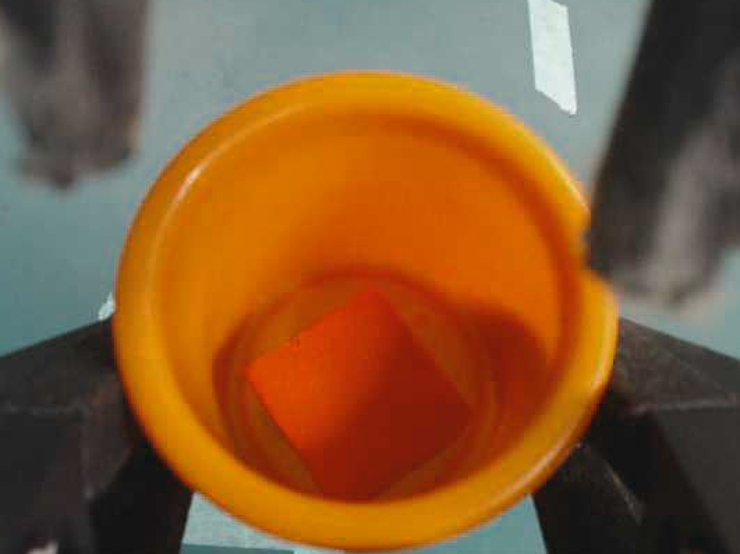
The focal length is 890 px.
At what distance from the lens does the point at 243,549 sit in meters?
0.202

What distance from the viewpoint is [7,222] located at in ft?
0.739

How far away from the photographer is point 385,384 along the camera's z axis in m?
0.129

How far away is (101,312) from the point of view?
21.8cm

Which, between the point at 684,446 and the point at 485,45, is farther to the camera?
the point at 485,45

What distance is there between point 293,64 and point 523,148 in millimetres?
154

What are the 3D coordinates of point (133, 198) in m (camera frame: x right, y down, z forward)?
(-0.062, -0.021, 0.231)

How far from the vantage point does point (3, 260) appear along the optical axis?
0.222m

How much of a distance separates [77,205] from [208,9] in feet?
0.232

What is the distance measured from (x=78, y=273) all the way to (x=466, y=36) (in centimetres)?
12.9

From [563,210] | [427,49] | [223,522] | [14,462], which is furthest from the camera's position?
[427,49]

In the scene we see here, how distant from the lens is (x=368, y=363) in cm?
13.0

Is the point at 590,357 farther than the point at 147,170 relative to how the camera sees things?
No

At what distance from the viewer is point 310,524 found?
0.090 m

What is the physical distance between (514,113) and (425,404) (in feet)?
0.471

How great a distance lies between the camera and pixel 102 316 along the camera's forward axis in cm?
21.8

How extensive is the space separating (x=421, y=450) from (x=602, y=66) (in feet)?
0.561

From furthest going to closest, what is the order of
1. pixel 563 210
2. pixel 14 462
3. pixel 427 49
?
pixel 427 49 → pixel 563 210 → pixel 14 462

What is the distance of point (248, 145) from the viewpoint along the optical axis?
109 mm

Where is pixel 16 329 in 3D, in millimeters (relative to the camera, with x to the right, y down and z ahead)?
(-87, 13, 216)

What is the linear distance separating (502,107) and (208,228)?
156 millimetres

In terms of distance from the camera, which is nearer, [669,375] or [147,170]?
[669,375]

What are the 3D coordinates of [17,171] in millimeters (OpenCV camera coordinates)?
(-94, -28, 231)
